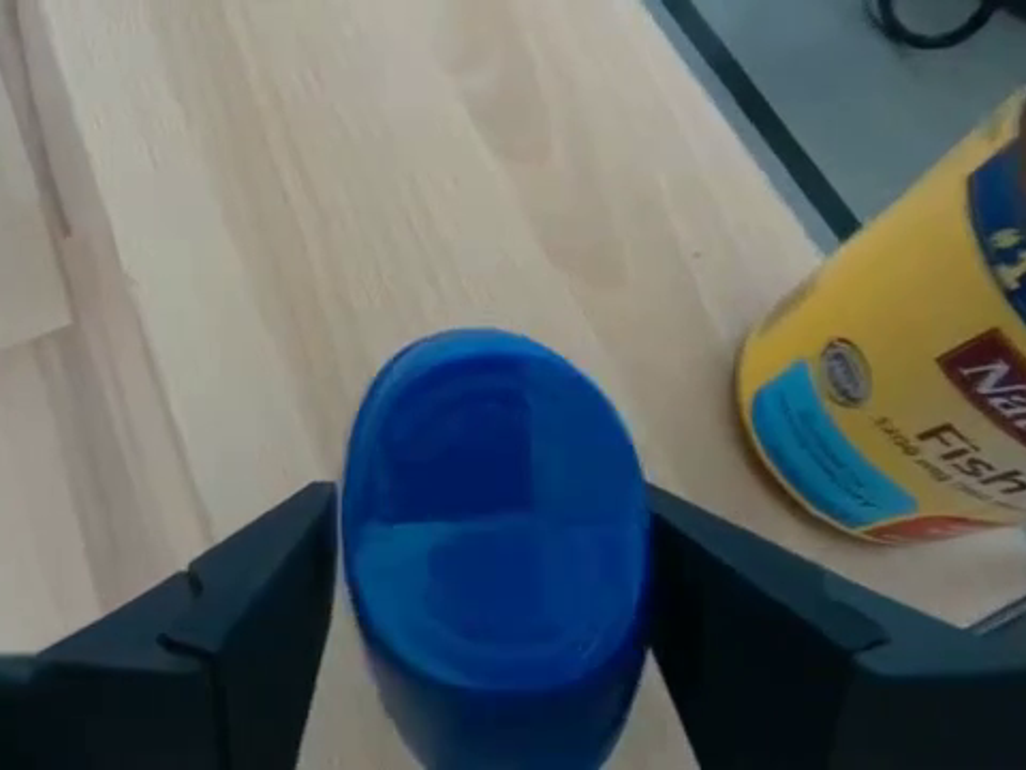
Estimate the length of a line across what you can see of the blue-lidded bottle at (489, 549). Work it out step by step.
Physical size ≈ 3.8 cm
Edge pixels: (340, 549), (648, 549)
Size in pixels = 648 - 340 = 308 px
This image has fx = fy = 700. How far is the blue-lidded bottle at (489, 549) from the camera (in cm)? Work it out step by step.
Distance from the camera = focal length · physical size / size in pixels = 700 · 3.8 / 308 = 8.6 cm
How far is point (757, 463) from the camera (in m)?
0.19
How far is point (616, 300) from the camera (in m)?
0.20
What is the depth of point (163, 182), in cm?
20.6
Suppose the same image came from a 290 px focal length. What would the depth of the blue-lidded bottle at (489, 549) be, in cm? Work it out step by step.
Distance from the camera = focal length · physical size / size in pixels = 290 · 3.8 / 308 = 3.6 cm
